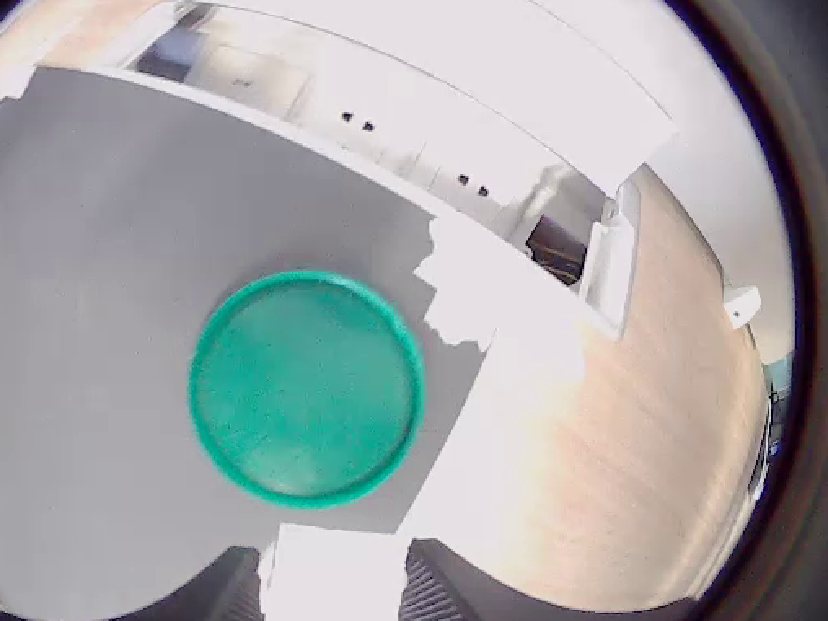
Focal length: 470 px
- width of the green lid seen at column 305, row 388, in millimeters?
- 86 mm wide.
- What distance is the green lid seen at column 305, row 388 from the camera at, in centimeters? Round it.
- It's roughly 17 cm from the lens.
